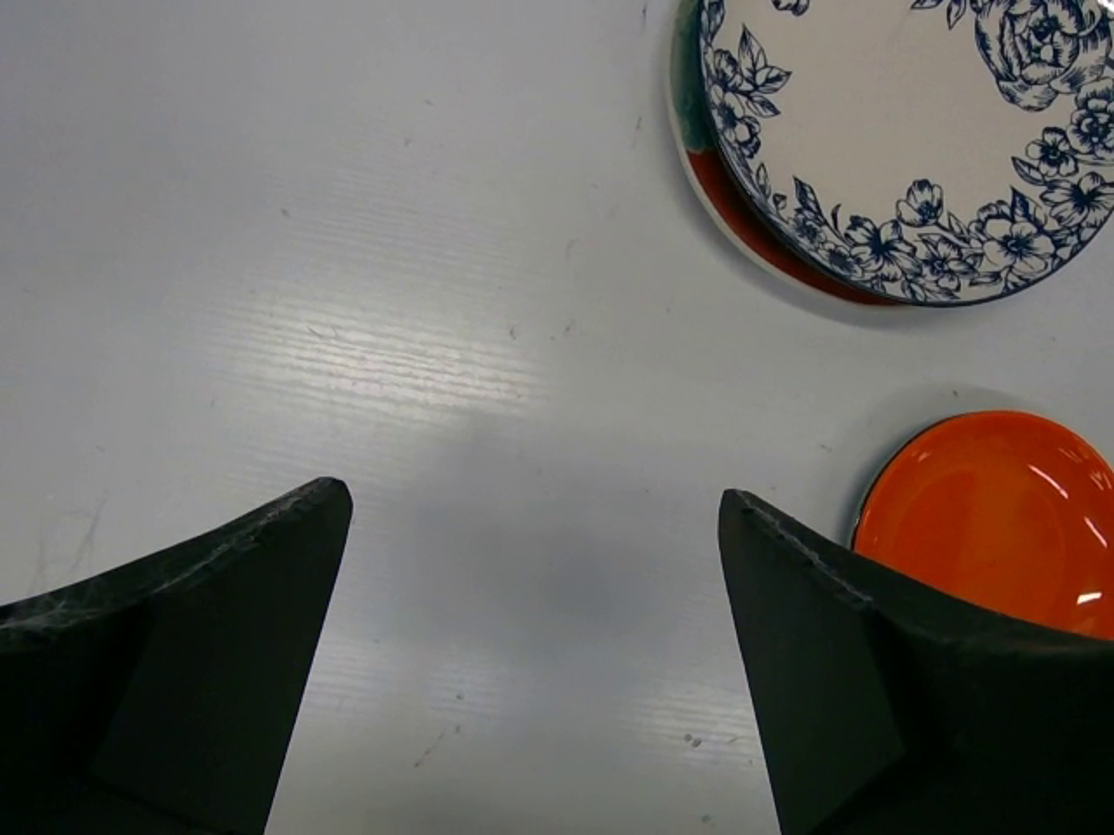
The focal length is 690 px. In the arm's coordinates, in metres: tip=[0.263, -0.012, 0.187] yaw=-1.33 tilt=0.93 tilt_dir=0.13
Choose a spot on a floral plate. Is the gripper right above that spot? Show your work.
Floral plate: at (923, 143)
Where the gripper would land: (492, 473)
Error right in the image: about 0.195 m
Error up in the image: about 0.154 m
Image right, in the arm's axes = (cos(yaw), sin(yaw)) = (cos(-1.33), sin(-1.33)) = (0.238, -0.971)
Image up, in the arm's axes = (-sin(yaw), cos(yaw)) = (0.971, 0.238)
Move = error right * image right + error up * image up = 0.195 * (0.238, -0.971) + 0.154 * (0.971, 0.238) = (0.196, -0.153) m
New position = tip + move = (0.263, -0.012) + (0.196, -0.153) = (0.459, -0.165) m
Length of the move = sqrt(0.196^2 + (-0.153)^2) = 0.249 m
Lined up (within 0.02 m)? 0.249 >= 0.02, so no
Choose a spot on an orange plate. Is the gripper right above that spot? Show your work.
Orange plate: at (993, 508)
Where the gripper would land: (492, 473)
Error right in the image: about 0.255 m
Error up in the image: about -0.017 m
Image right, in the arm's axes = (cos(yaw), sin(yaw)) = (cos(-1.33), sin(-1.33)) = (0.238, -0.971)
Image up, in the arm's axes = (-sin(yaw), cos(yaw)) = (0.971, 0.238)
Move = error right * image right + error up * image up = 0.255 * (0.238, -0.971) + (-0.017) * (0.971, 0.238) = (0.044, -0.252) m
New position = tip + move = (0.263, -0.012) + (0.044, -0.252) = (0.307, -0.264) m
Length of the move = sqrt(0.044^2 + (-0.252)^2) = 0.256 m
Lined up (within 0.02 m)? 0.256 >= 0.02, so no
